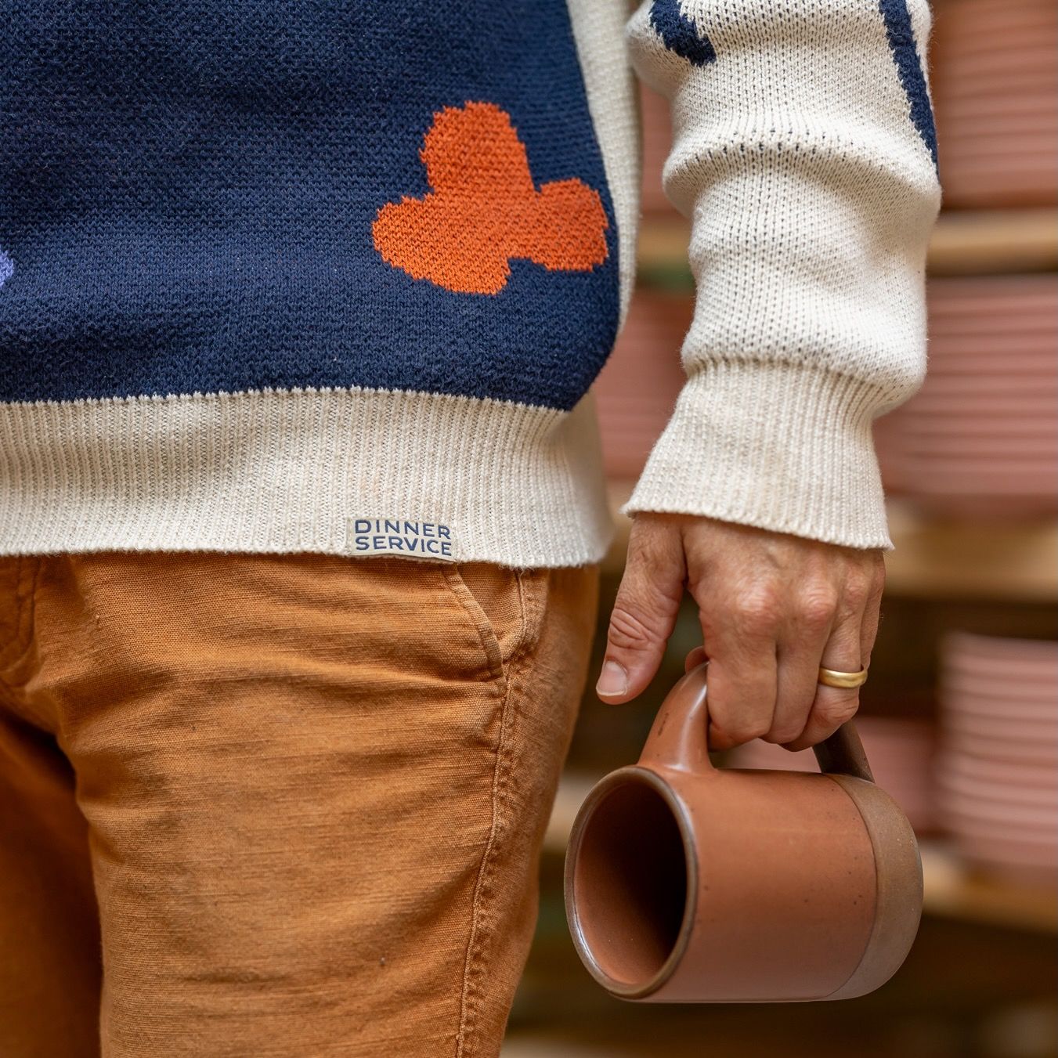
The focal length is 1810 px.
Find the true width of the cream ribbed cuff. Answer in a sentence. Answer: To fit around the cream ribbed cuff, the fingers should spread 0.078 m.
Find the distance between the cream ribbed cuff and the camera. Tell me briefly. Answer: The depth at the cream ribbed cuff is 0.634 m.
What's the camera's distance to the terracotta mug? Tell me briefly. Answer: The terracotta mug is at a depth of 0.600 m.
